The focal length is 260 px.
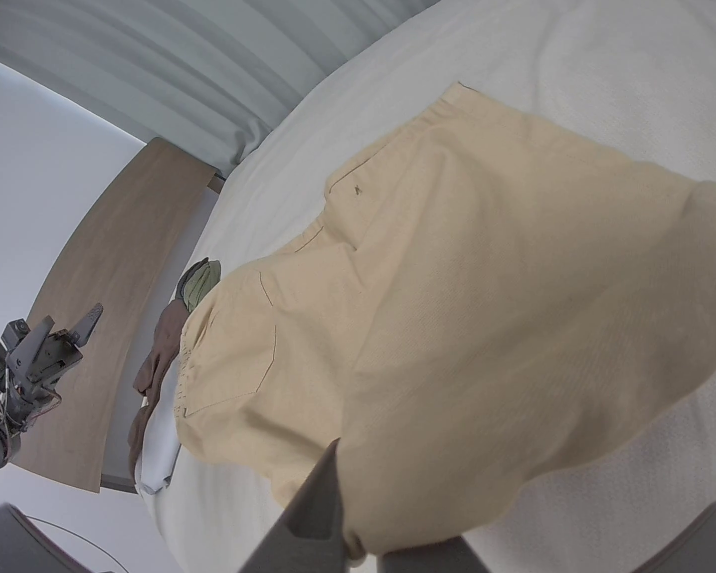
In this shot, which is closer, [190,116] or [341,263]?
[341,263]

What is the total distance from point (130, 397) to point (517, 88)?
3.765 ft

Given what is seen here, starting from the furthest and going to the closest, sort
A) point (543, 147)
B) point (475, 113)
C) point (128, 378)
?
point (128, 378), point (475, 113), point (543, 147)

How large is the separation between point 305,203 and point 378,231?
0.702ft

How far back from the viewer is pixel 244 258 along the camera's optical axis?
42.8cm

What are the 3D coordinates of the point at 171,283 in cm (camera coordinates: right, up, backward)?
(-75.3, 2.2, -91.2)

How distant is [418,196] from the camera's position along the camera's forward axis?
0.465ft

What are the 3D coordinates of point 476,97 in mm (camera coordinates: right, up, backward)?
(90, 146, -164)

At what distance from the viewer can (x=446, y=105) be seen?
18.0 cm

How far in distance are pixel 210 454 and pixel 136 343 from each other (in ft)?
2.902

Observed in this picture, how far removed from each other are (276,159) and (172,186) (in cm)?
79.6

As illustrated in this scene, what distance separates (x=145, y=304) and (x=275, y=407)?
38.72 inches

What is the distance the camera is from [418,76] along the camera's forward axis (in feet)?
1.010

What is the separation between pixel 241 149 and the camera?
1.158 meters

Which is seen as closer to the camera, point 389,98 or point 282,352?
point 282,352

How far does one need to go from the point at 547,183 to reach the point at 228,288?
0.286m

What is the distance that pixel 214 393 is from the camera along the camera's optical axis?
19.6 centimetres

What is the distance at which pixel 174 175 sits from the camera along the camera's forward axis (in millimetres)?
1052

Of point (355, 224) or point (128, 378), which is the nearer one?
point (355, 224)

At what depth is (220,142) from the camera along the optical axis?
1.093 meters

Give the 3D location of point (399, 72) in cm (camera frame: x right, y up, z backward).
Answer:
(6.9, 36.7, -36.9)

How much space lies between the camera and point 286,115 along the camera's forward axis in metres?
1.064

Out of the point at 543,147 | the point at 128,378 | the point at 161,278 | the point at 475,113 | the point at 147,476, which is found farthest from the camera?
the point at 161,278
